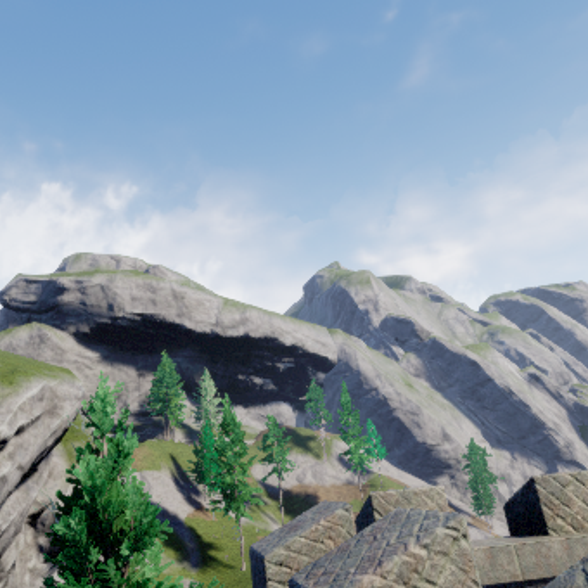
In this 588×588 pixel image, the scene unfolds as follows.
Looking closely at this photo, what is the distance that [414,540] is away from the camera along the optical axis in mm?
4588

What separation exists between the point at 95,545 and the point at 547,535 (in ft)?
25.2

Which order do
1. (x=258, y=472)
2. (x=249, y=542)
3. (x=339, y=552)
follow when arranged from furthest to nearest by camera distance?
1. (x=258, y=472)
2. (x=249, y=542)
3. (x=339, y=552)

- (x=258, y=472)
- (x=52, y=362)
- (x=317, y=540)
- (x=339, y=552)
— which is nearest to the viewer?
(x=339, y=552)

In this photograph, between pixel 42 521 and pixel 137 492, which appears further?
pixel 42 521

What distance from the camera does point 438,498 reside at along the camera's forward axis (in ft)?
33.7

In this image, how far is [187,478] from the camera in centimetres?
7009

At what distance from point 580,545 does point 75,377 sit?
46907 mm

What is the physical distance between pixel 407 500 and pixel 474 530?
7591 cm

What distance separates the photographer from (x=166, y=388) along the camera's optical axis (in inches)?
2997

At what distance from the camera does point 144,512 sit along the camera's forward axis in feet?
25.3

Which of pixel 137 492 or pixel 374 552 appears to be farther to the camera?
pixel 137 492

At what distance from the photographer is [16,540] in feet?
140

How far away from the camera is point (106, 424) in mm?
8353

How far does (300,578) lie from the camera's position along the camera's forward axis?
5.20 meters

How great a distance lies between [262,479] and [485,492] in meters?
30.7

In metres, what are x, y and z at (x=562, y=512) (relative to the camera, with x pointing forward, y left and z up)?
(10.65, -4.56, -3.83)

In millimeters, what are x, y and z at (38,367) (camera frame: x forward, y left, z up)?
(47734, 23478, -6844)

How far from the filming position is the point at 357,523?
10797mm

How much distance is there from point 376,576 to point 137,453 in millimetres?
67393

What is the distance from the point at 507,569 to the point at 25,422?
37182 millimetres

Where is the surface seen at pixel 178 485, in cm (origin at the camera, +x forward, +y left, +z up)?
(6698, 1454, -2348)

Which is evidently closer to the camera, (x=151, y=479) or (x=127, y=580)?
(x=127, y=580)
